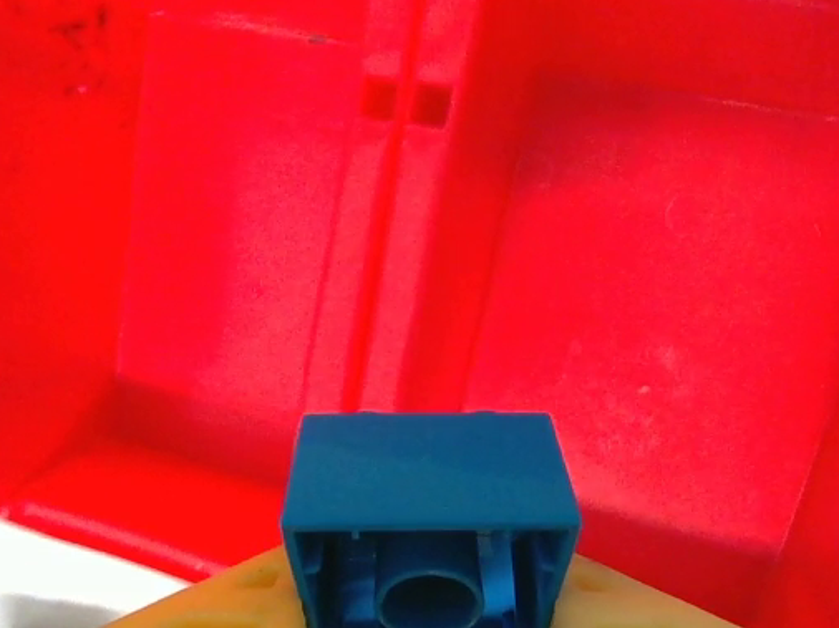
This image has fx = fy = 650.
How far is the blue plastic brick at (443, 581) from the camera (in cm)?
6.6
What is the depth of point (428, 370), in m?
0.15
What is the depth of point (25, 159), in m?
0.17
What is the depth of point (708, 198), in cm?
17.1
